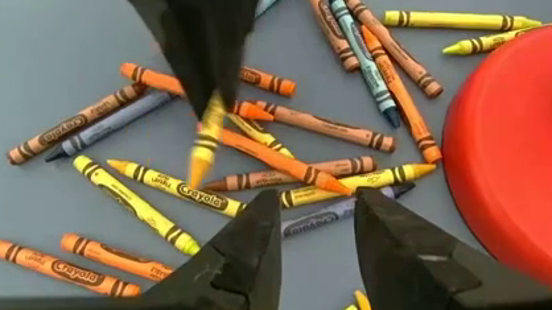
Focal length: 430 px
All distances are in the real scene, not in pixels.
A straight line from the spot at pixel (243,264) to the spot at pixel (75,31) would be 10.1 inches long.
The segment joining the spot at pixel (439,67) and the spot at pixel (93,205) has a length of 8.3 inches.
The estimated depth of the spot at pixel (439,67) from the camera is 9.9 inches.
Looking through the camera, the spot at pixel (243,264) is about 2.7 inches away.
